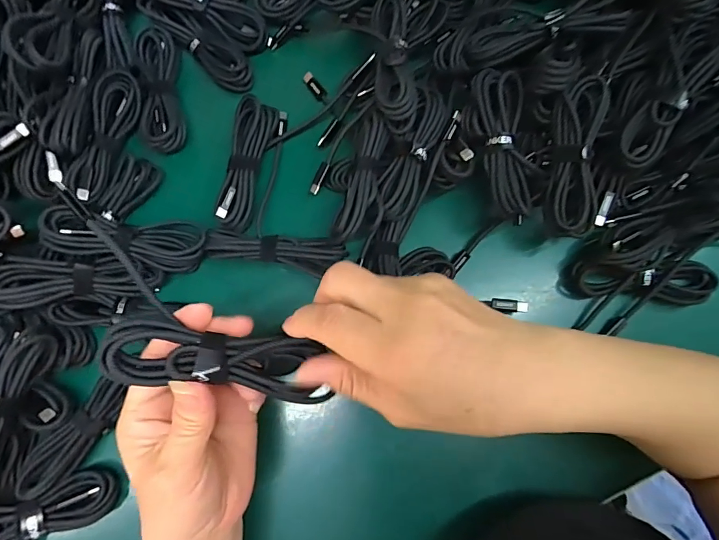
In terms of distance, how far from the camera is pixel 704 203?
11.88 inches

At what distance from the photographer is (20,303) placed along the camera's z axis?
286 mm

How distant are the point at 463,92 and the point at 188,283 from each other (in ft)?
0.86

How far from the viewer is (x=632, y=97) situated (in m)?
0.31

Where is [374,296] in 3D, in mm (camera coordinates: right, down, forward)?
(7, 12, 189)

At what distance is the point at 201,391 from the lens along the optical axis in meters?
0.20

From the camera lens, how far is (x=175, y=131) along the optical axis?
340 mm

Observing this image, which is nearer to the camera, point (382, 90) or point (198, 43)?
point (382, 90)

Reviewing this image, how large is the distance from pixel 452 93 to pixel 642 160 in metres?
0.15

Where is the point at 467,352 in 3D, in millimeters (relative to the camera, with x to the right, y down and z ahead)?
(45, 34, 176)

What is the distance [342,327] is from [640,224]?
25.9 cm

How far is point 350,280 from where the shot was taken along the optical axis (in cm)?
19.9

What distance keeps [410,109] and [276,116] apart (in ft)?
0.38

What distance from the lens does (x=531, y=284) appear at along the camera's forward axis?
36.0 centimetres

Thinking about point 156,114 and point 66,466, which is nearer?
point 66,466

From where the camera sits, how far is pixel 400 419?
7.57 inches

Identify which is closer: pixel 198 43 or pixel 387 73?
pixel 387 73

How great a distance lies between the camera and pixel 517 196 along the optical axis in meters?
0.30

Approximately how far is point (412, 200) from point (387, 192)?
20 millimetres

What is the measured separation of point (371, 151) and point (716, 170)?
0.25m

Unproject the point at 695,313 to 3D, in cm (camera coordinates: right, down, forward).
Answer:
(50.2, 6.6, 63.0)
